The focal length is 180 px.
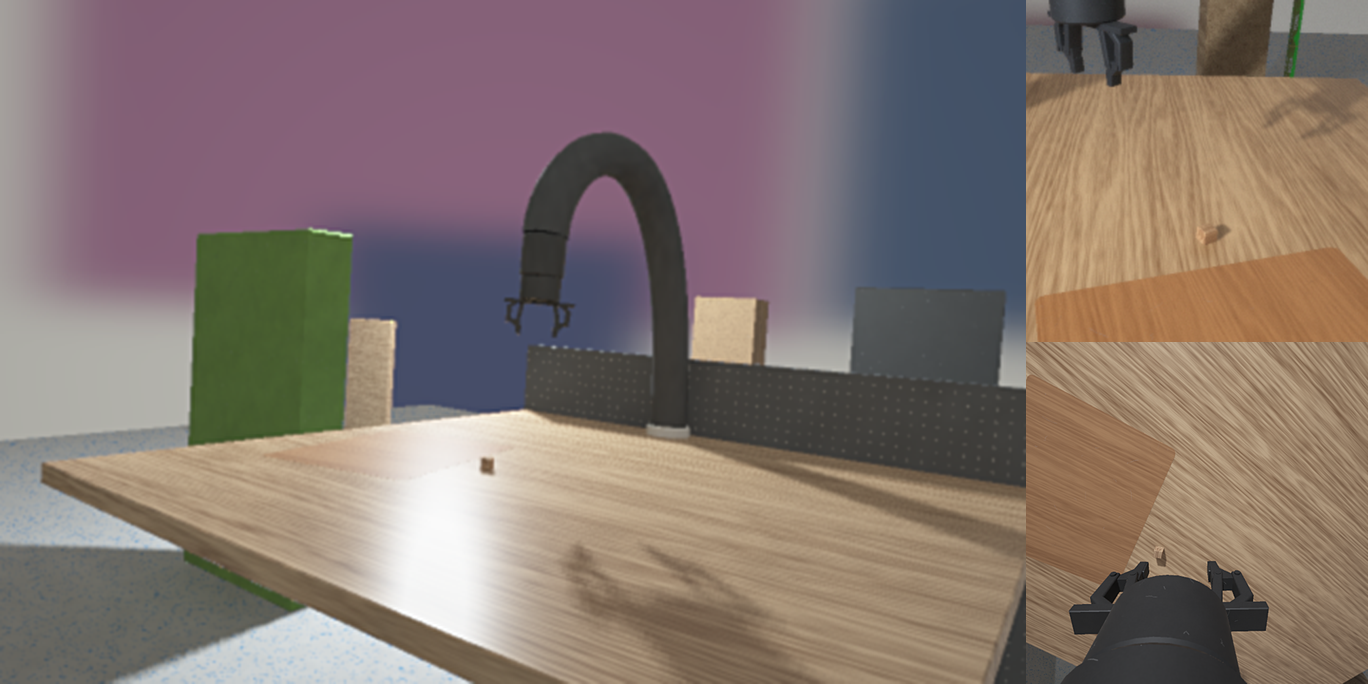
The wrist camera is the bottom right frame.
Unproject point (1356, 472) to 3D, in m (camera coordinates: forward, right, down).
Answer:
(0.333, 0.293, -0.075)

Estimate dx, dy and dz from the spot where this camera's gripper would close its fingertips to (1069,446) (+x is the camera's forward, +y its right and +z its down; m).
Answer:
(0.162, -0.212, -0.168)

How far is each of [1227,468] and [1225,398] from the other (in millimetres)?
113

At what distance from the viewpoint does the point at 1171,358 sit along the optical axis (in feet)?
0.92

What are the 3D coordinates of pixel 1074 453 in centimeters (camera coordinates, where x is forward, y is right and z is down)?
(32.9, -22.3, -10.8)

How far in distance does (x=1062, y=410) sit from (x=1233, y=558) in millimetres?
422

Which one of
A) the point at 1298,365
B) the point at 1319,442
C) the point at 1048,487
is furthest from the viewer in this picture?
the point at 1048,487

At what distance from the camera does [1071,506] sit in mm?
362

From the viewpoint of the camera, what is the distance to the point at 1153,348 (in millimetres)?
277

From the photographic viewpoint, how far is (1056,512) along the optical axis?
1.204 ft

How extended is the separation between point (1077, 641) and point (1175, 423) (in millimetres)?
604

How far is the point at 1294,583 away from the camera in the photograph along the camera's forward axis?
16.36 inches

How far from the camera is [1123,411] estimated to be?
1.004 ft

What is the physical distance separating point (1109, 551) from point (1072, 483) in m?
0.16

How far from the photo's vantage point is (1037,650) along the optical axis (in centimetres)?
154.1

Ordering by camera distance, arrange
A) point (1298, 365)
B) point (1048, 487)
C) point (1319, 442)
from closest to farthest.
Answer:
point (1298, 365) → point (1319, 442) → point (1048, 487)

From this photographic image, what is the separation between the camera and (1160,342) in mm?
275

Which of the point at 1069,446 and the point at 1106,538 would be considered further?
the point at 1106,538

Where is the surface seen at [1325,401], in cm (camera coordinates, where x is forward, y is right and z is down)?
(29.7, 21.1, -18.3)

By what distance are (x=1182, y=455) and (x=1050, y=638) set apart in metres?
0.60

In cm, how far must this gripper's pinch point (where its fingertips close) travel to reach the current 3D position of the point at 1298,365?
35.0

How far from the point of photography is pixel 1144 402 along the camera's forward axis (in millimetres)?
301

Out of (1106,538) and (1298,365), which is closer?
(1298,365)

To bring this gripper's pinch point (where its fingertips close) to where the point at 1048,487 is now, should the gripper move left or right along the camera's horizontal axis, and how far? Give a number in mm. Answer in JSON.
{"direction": "left", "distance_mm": 272}

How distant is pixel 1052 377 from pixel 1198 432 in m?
0.25
